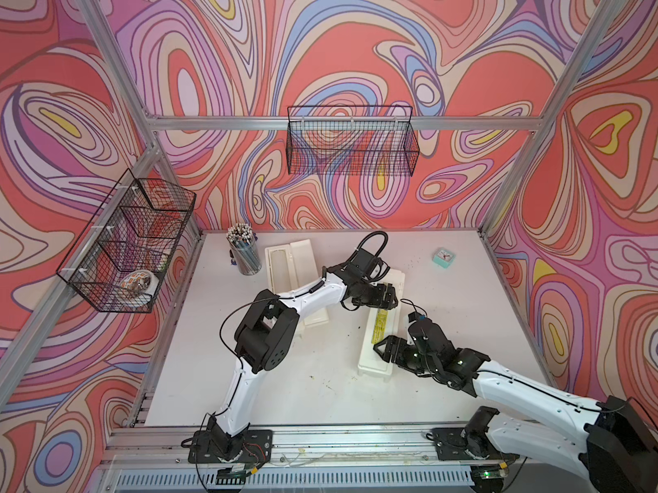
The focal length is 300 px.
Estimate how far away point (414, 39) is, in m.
0.78
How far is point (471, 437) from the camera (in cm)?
65.8
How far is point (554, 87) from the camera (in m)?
0.85
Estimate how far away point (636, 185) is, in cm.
64.8
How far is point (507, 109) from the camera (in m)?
0.91
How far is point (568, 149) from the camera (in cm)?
83.7
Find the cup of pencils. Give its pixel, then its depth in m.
(241, 238), 0.955 m
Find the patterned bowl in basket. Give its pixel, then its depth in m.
(139, 286), 0.719 m
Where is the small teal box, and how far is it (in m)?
(443, 258), 1.112 m
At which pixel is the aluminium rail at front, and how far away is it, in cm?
(306, 457), 74.2 cm
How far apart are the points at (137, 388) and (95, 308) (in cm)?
33.6
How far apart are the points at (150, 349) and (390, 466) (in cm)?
77.7
